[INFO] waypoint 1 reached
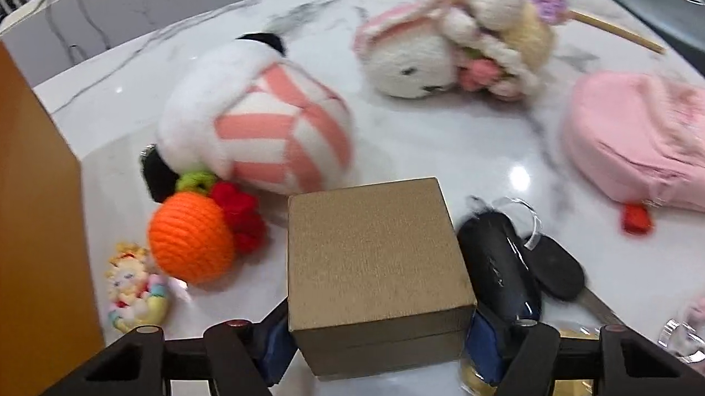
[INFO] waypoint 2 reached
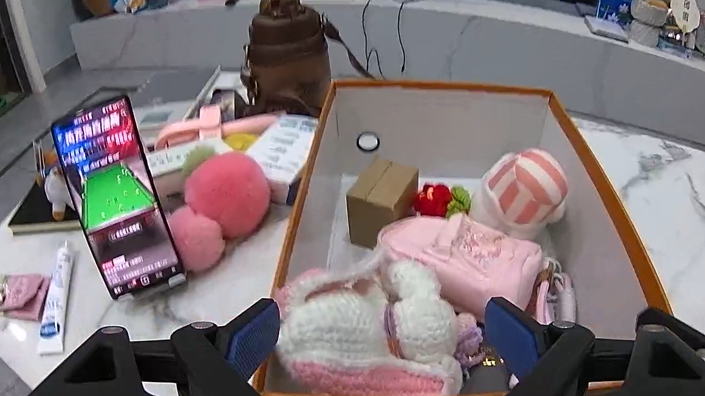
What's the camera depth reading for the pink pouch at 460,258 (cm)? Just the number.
27.4
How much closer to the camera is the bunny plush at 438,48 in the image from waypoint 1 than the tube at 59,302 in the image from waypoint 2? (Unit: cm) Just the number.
8.4
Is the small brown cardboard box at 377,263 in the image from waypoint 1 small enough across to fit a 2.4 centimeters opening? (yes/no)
No.
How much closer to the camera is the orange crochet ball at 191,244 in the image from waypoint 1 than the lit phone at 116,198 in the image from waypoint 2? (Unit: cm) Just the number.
12.3
